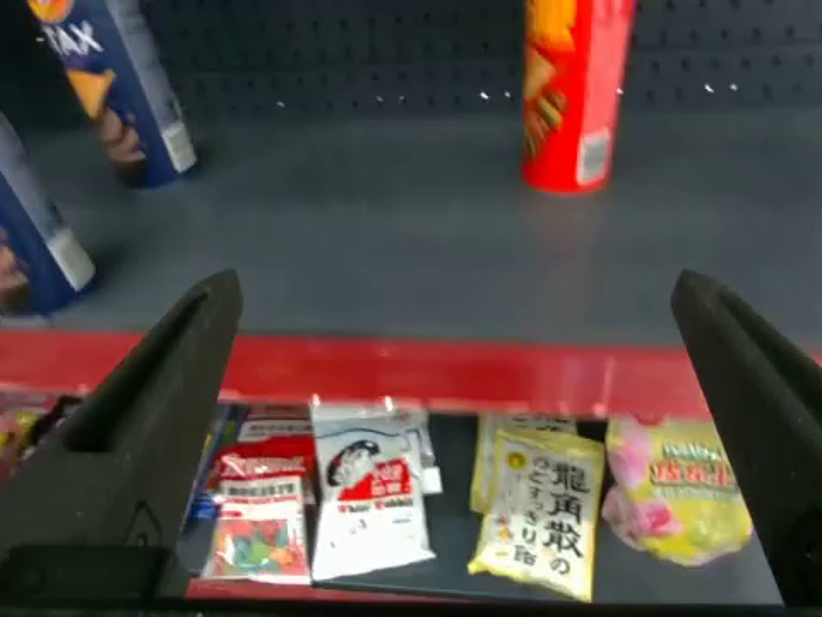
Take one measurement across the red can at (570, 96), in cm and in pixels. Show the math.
Actual size ≈ 6.2 cm
Edge pixels: (525, 96), (619, 97)
Apparent size = √((619 − 525)² + (97 − 96)²) = 94 px
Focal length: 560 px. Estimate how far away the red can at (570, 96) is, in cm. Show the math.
Depth = focal length × actual size / apparent size = 560 × 6.2 / 94 = 36.9 cm
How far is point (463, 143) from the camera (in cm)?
49.4
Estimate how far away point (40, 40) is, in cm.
54.0
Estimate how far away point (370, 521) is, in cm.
65.0
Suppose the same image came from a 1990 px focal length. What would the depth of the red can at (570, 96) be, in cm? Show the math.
Depth = focal length × actual size / apparent size = 1990 × 6.2 / 94 = 131.3 cm
